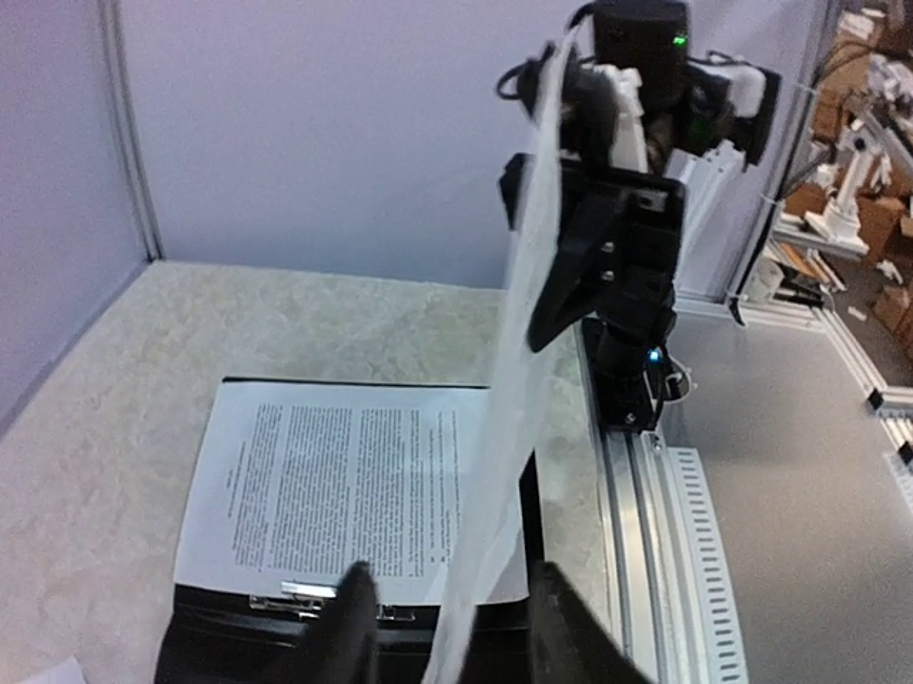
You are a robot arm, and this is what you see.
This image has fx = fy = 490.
Operator: How far ahead along the tool axis is the sheet at column 521, row 356 from the TCP? [cm] Leave out the unit.
Robot: 13.2
Operator: distance left right from fingers to the sheet at column 521, row 356? [cm] Leave out the unit. Positive means right.
Robot: 3.0
